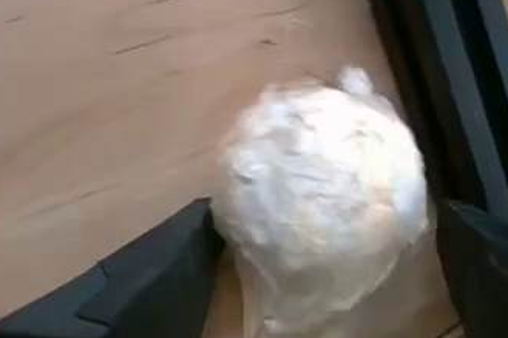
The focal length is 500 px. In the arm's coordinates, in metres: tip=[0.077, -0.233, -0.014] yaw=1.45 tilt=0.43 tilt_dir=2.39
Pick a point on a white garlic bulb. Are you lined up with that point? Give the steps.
White garlic bulb: at (320, 201)
Going straight down, the gripper lands at: (337, 222)
Offset right in the picture: about -0.011 m
Offset up in the picture: about 0.008 m
Picture right, in the arm's axes = (cos(yaw), sin(yaw)) = (cos(1.45), sin(1.45)) = (0.121, 0.993)
Picture up, in the arm's axes = (-sin(yaw), cos(yaw)) = (-0.993, 0.121)
Move = offset right * picture right + offset up * picture up = -0.011 * (0.121, 0.993) + 0.008 * (-0.993, 0.121) = (-0.009, -0.010) m
New position = tip + move = (0.077, -0.233) + (-0.009, -0.010) = (0.068, -0.243) m
Length of the move = sqrt((-0.009)^2 + (-0.010)^2) = 0.013 m
Lined up (within 0.02 m)? 0.013 < 0.02, so yes
